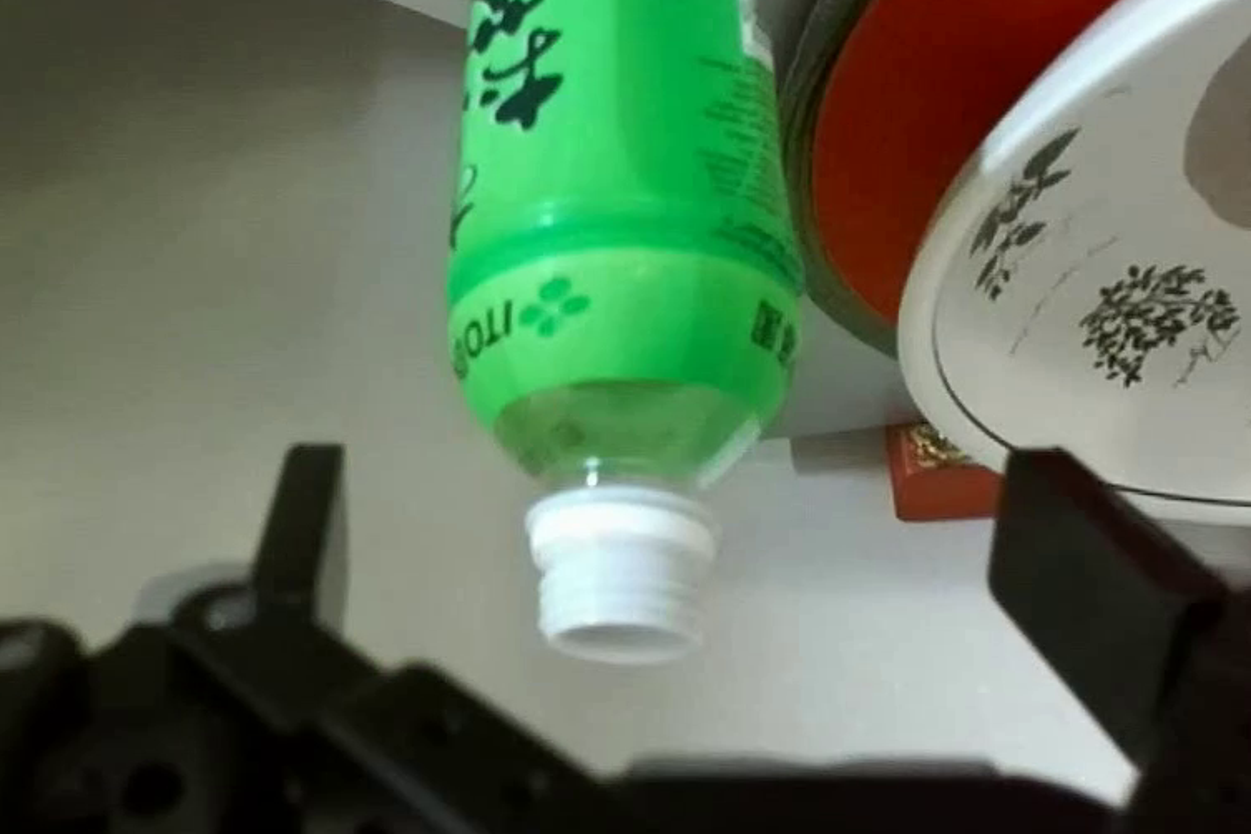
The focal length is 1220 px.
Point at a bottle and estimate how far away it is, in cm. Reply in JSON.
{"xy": [620, 83], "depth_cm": 21.7}
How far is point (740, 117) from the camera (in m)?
0.217
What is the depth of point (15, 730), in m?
0.097
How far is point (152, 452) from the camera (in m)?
0.822
